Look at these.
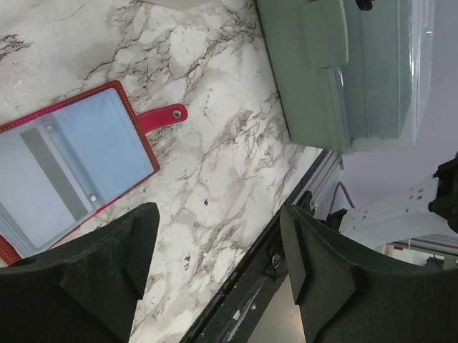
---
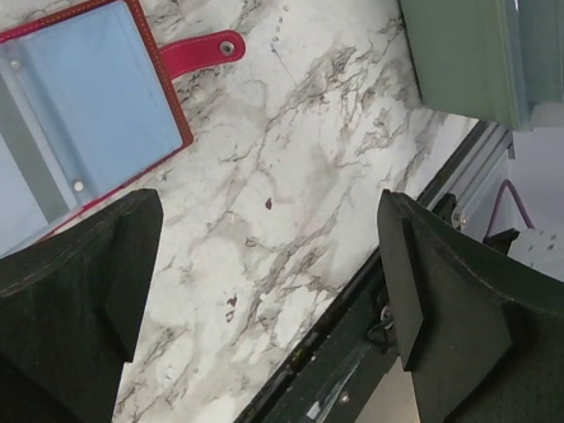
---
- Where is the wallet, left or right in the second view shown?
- Left
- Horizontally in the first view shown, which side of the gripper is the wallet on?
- Left
